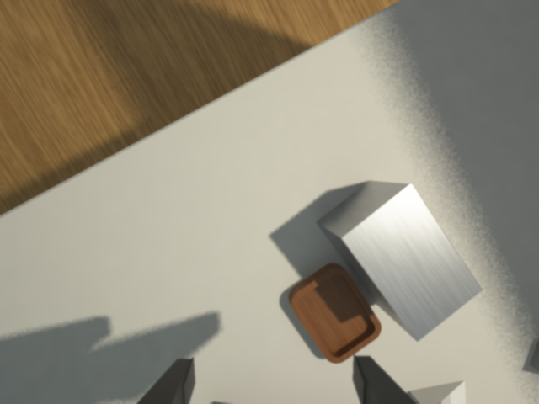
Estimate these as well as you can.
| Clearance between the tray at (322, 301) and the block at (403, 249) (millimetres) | 4 |
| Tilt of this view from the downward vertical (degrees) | 9 |
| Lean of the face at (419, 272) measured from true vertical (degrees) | 90 |
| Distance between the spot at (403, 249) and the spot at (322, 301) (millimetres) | 91 |
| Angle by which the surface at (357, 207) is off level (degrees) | 90 |
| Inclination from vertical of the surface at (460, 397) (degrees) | 62 |
